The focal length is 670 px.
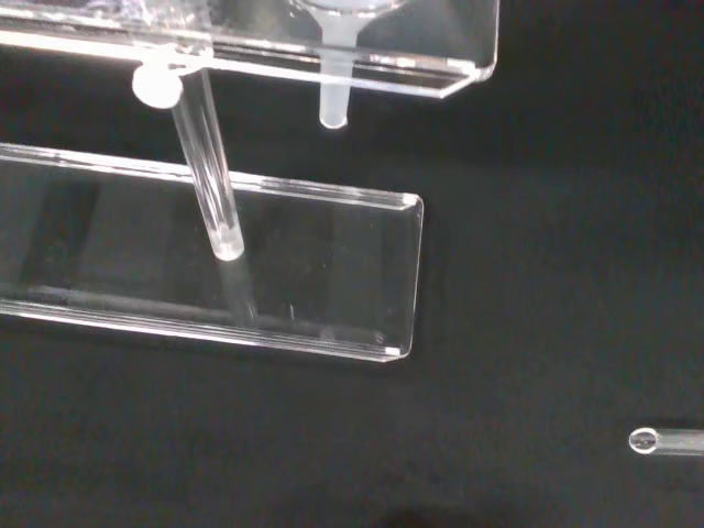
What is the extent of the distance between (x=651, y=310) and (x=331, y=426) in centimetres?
17.8

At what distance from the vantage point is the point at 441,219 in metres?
0.373

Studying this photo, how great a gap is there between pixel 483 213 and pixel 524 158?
1.90 inches

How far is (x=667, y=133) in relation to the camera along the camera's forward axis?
0.412 metres

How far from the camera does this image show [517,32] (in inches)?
17.62

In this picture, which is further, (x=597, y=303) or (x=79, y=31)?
(x=597, y=303)

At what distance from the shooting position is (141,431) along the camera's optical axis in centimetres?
30.8

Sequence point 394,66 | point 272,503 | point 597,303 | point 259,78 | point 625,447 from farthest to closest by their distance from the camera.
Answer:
point 259,78 → point 597,303 → point 625,447 → point 272,503 → point 394,66

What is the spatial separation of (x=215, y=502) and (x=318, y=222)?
15.1 centimetres

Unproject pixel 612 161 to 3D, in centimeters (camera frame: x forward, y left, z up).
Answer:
(40.0, -15.2, 6.2)

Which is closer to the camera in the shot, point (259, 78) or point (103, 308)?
point (103, 308)

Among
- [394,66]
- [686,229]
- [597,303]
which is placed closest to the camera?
[394,66]

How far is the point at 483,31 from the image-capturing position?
7.09 inches

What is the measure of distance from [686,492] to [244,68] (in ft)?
0.890

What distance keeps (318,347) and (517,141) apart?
0.178 m

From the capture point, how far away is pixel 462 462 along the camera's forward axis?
31.0cm

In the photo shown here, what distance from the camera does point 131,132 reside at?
388 millimetres

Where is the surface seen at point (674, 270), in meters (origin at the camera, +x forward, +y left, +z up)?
(0.366, -0.173, -0.002)

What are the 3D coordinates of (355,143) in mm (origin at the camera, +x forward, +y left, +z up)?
(395, -1, 72)

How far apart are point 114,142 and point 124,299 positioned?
101 mm

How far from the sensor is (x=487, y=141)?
1.318 feet

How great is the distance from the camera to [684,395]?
33.2cm

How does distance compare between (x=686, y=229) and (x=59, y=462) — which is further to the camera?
(x=686, y=229)
